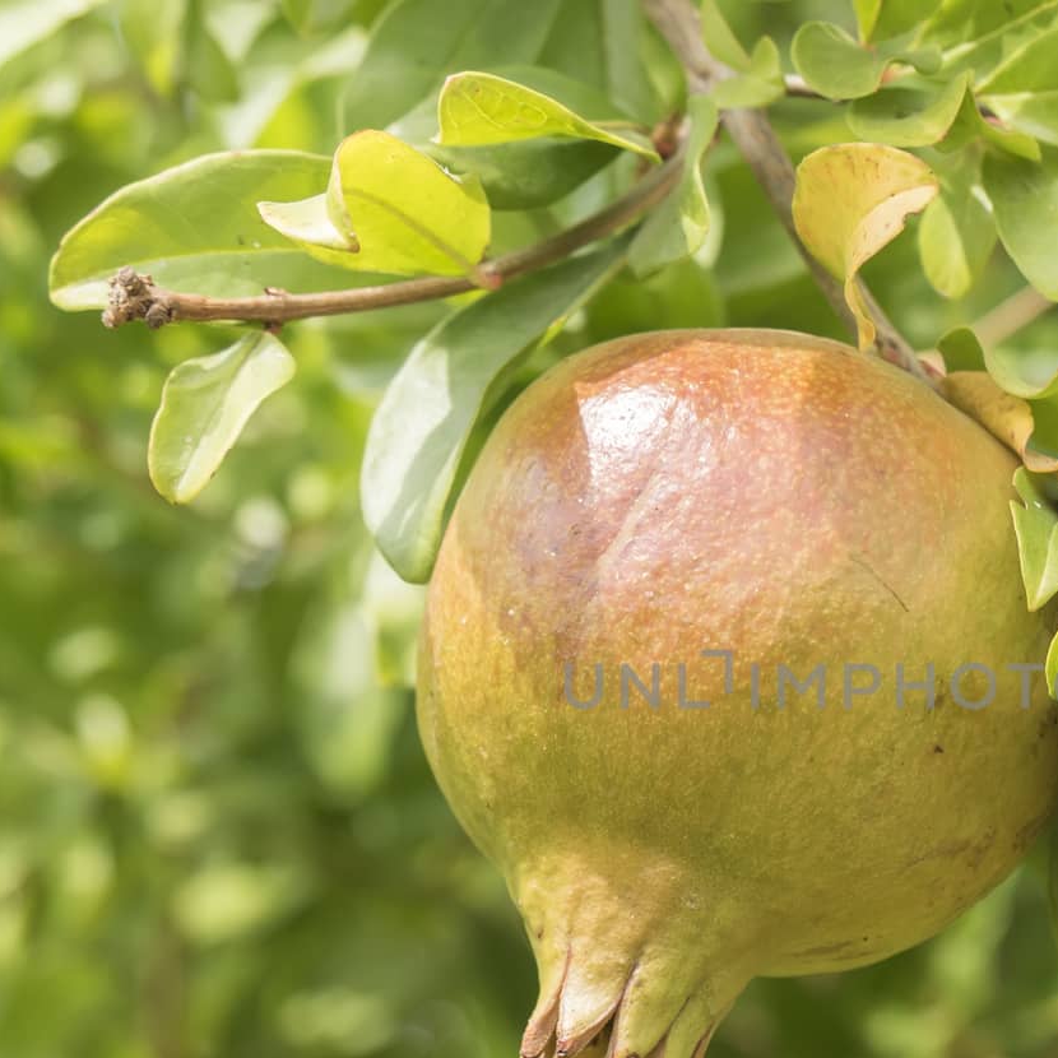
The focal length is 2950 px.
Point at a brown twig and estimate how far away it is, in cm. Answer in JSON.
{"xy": [397, 292], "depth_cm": 36.0}
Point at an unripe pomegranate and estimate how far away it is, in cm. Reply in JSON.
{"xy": [719, 686], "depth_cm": 33.3}
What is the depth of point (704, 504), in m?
0.34
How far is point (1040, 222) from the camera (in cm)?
38.0
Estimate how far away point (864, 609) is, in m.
0.34
